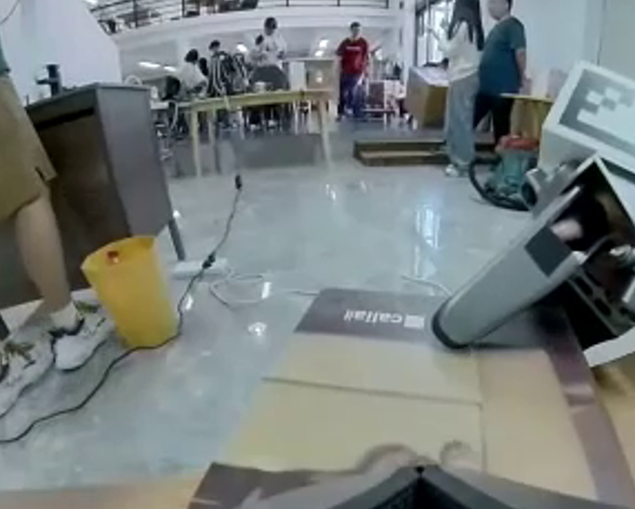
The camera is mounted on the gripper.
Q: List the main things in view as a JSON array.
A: ["yellow bin", "black cable", "white cable", "flattened cardboard", "grey and white machine", "desk", "long table", "wooden steps", "green vacuum-like machine", "people"]
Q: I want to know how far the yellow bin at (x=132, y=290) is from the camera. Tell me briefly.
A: Maybe 3.0 ft.
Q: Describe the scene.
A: This is a bright indoor workspace with a shiny grey floor, where several people stand or sit around tables in the background. In the foreground, a flattened cardboard sheet lies beneath a tilted grey and white machine. On the left, a person in tan shorts and white shoes is next to a yellow bin, with a black cable running across the floor.
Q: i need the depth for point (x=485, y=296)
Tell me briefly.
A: The camera is 0.5 ft from point (x=485, y=296).
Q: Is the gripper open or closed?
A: Can't tell; its jaws aren't clearly visible.
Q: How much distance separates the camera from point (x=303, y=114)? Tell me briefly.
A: The camera is 12.5 ft from point (x=303, y=114).
